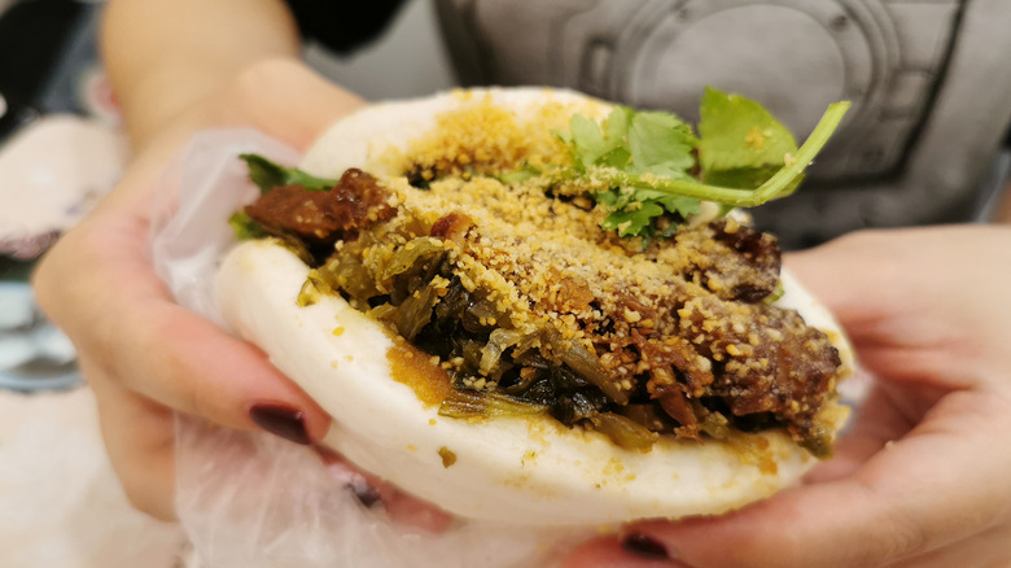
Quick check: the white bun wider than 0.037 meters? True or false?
true
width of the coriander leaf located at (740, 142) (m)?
0.018 meters
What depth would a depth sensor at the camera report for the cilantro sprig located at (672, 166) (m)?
0.137 meters
